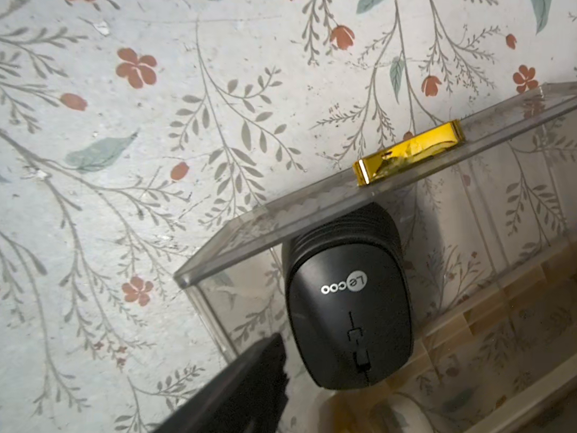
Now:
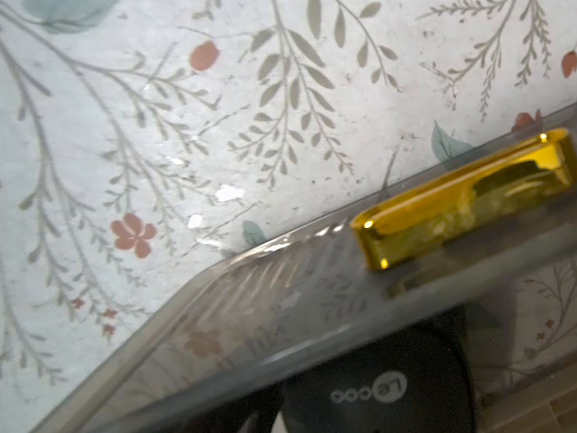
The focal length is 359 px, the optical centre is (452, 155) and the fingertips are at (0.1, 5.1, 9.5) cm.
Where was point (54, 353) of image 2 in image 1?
[81, 386]
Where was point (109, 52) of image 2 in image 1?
[119, 178]
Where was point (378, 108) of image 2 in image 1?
[292, 184]
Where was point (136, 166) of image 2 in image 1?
[138, 245]
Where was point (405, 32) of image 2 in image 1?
[303, 137]
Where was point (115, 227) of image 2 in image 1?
[125, 287]
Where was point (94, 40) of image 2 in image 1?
[109, 173]
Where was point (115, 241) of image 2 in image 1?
[125, 297]
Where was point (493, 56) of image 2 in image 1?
[360, 142]
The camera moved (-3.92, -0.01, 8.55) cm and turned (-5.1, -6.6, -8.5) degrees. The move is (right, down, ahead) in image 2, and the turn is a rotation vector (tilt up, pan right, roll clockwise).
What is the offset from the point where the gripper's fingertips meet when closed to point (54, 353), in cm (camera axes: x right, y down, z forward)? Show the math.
In image 1: (81, 386)
Lens distortion: small
Without the rotation = (81, 386) rotated by (5.1, 6.6, 8.5) degrees = (148, 277)
Disparity in x = 148 - 54 = 94 px
Pixels from centre = 148 - 452 = -304 px
Depth = (focal length × move right - pixels from centre × move ahead) / disparity = (359 × (-3.92) - (-304) × 8.55) / 94 = (-1407.28 - (-2599.2)) / 94 = 1191.92 / 94 = 12.7 cm
Right of the camera ≈ -14.1 cm
Down from the camera ≈ 6.6 cm
Offset = (right, down, depth) - fingertips = (-14.1, 6.6, 12.7) - (0.1, 5.1, 9.5) = (-14.2, 1.5, 3.2) cm
Between the fingers? no
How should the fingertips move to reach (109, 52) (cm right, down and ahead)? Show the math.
In image 1: (119, 178)
Lens distortion: small
Without the rotation = (119, 178) rotated by (5.1, 6.6, 8.5) degrees = (190, 103)
Disparity in x = 190 - 109 = 81 px
Pixels from centre = 190 - 452 = -262 px
Depth = (focal length × move right - pixels from centre × move ahead) / disparity = (359 × (-3.92) - (-262) × 8.55) / 81 = (-1407.28 - (-2240.1)) / 81 = 832.82 / 81 = 10.3 cm
Right of the camera ≈ -9.9 cm
Down from the camera ≈ -2.7 cm
Offset = (right, down, depth) - fingertips = (-9.9, -2.7, 10.3) - (0.1, 5.1, 9.5) = (-10.0, -7.8, 0.8) cm
Between the fingers? no
